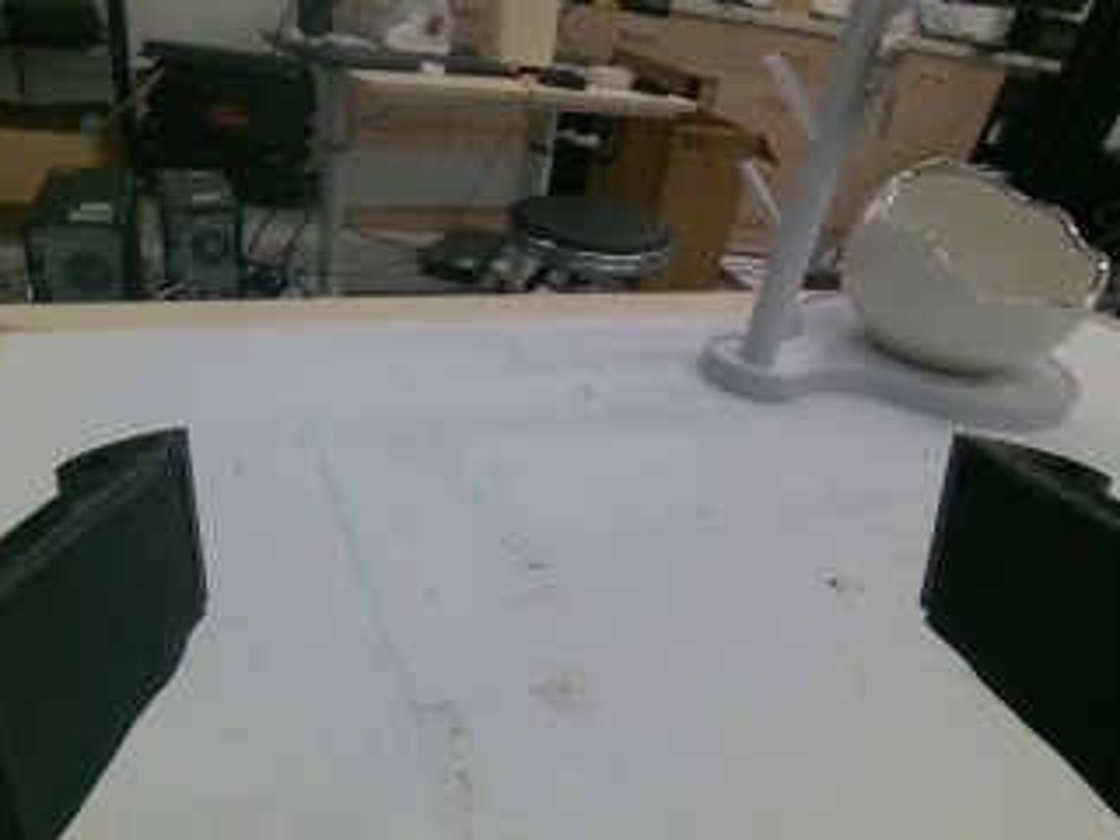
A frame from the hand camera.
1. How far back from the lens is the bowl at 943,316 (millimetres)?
417 millimetres, roughly.
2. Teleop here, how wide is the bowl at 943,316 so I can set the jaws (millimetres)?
Approximately 130 millimetres.
